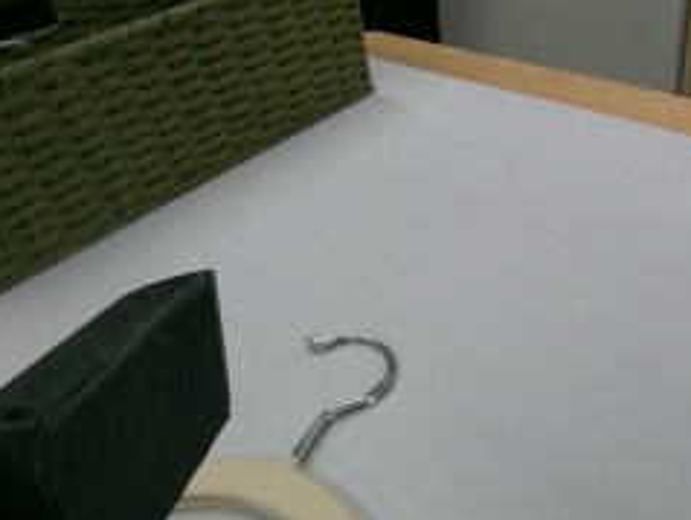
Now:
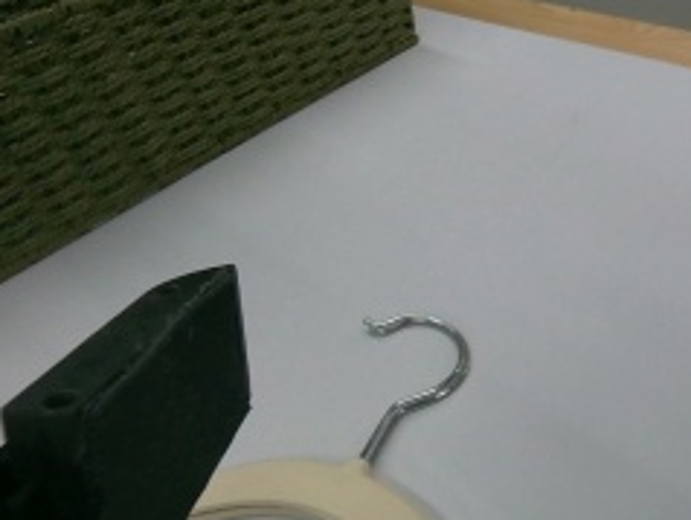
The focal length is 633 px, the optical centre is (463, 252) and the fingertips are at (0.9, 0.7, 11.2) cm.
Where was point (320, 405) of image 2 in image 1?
[261, 412]
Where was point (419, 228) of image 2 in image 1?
[361, 257]
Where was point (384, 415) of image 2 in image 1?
[316, 419]
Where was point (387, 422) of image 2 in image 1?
[319, 426]
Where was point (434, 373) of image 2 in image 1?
[363, 383]
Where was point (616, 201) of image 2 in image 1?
[541, 235]
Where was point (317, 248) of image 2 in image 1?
[268, 276]
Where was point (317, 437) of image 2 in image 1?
[257, 438]
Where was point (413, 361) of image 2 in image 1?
[345, 373]
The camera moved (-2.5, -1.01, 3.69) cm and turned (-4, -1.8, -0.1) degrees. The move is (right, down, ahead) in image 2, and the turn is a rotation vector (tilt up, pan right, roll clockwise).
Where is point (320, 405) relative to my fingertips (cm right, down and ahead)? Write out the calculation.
Match in image 1: (261, 412)
Lens distortion: small
Without the rotation = (261, 412) rotated by (4, 1.8, 0.1) degrees = (285, 364)
Disparity in y = 364 - 405 = -41 px
Pixels from centre = 364 - 252 = 112 px
Depth = (focal length · move down - pixels from centre · move ahead) / disparity = (633 · (-1.01) - 112 · 3.69) / (-41) = (-639.33 - 413.28) / (-41) = -1052.61 / (-41) = 25.7 cm
Right of the camera = (x - centre x) · depth / focal length = (320 - 463) · 25.7 / 633 = -5.8 cm
Down from the camera = (y - centre y) · depth / focal length = (405 - 252) · 25.7 / 633 = 6.2 cm
Offset = (right, down, depth) - fingertips = (-5.8, 6.2, 25.7) - (0.9, 0.7, 11.2) = (-6.7, 5.5, 14.5) cm
Between the fingers? no
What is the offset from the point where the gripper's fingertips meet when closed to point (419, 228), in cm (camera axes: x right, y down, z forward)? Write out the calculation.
Match in image 1: (361, 257)
Lens distortion: small
Without the rotation = (361, 257) rotated by (4, 1.8, 0.1) degrees = (381, 213)
Disparity in x = 381 - 419 = -38 px
Pixels from centre = 381 - 463 = -82 px
Depth = (focal length · move right - pixels from centre · move ahead) / disparity = (633 · (-2.5) - (-82) · 3.69) / (-38) = (-1582.5 - (-302.58)) / (-38) = -1279.92 / (-38) = 33.7 cm
Right of the camera = (x - centre x) · depth / focal length = (419 - 463) · 33.7 / 633 = -2.3 cm
Down from the camera = (y - centre y) · depth / focal length = (228 - 252) · 33.7 / 633 = -1.3 cm
Offset = (right, down, depth) - fingertips = (-2.3, -1.3, 33.7) - (0.9, 0.7, 11.2) = (-3.2, -2.0, 22.5) cm
Between the fingers? no
